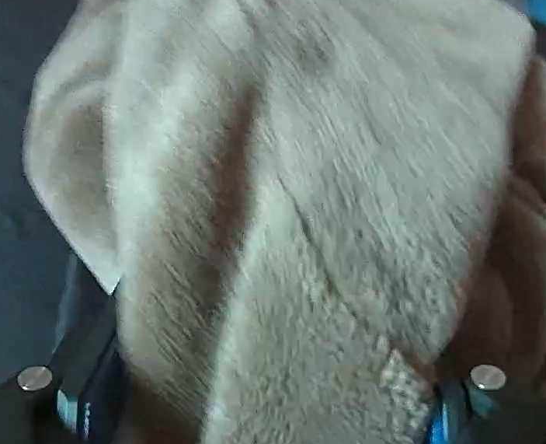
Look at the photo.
### Tell me if pixel (11, 160) is nearer to the camera than 12 centimeters.
[a] No
[b] Yes
a

### Tell me if pixel (314, 247) is nearer to the camera than 5 centimeters.
[a] No
[b] Yes
a

### Tell me if pixel (98, 424) is nearer to the camera than 4 centimeters.
[a] No
[b] Yes
a

### Tell me if pixel (327, 194) is nearer to the camera than 17 centimeters.
[a] No
[b] Yes
b

### Tell me if pixel (20, 326) is nearer to the camera than 44 centimeters.
[a] Yes
[b] No
a

